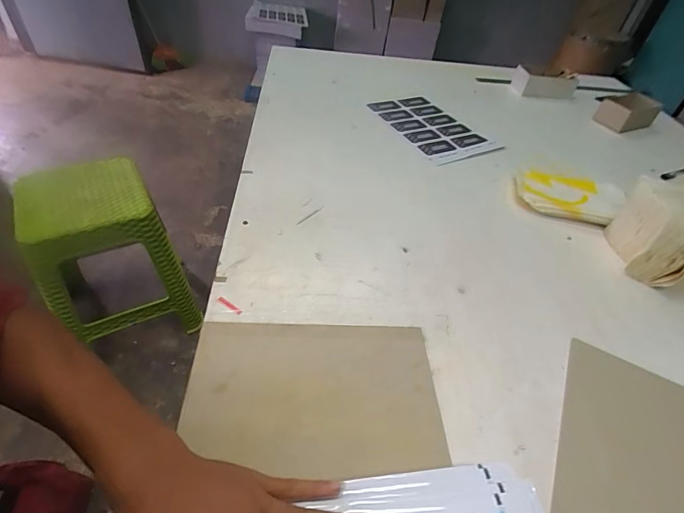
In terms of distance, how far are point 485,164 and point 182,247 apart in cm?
121.3

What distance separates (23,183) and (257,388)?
0.977 meters

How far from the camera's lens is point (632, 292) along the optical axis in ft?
1.963

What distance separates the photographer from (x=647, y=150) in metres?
0.947

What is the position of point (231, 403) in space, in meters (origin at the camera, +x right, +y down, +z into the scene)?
(-0.120, 0.160, 0.415)

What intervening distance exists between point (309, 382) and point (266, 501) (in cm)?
16.7

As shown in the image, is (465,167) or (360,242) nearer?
(360,242)

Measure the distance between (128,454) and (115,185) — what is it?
0.953m

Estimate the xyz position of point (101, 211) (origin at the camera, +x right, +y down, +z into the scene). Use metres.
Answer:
(-0.604, -0.113, 0.958)

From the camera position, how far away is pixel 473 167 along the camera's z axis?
811mm

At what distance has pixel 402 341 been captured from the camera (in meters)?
0.495

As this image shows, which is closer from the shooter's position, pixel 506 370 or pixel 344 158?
pixel 506 370

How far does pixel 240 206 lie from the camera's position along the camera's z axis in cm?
65.9

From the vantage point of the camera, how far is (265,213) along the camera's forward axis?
65.2 centimetres

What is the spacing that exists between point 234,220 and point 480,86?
2.776 feet

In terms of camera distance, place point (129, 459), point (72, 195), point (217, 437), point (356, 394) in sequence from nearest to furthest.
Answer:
1. point (129, 459)
2. point (217, 437)
3. point (356, 394)
4. point (72, 195)

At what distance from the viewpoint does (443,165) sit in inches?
31.79

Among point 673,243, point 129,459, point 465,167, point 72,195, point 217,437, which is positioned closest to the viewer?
point 129,459

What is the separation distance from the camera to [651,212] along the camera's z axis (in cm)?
60.5

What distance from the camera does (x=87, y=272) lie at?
1.347 metres

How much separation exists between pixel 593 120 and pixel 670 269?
0.610 meters

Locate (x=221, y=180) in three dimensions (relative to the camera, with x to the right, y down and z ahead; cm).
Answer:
(-55.9, -35.4, 176.6)

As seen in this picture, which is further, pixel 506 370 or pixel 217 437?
pixel 506 370
